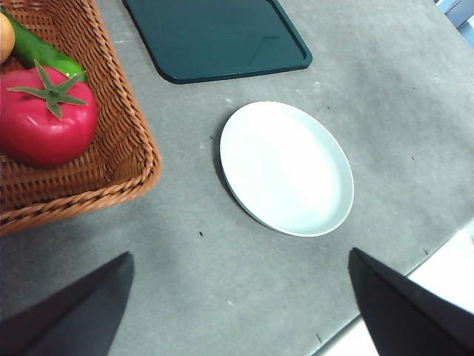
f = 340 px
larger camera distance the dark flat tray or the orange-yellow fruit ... the dark flat tray
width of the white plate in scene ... 19cm
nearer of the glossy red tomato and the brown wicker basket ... the glossy red tomato
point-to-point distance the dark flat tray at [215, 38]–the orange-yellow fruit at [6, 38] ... 27cm
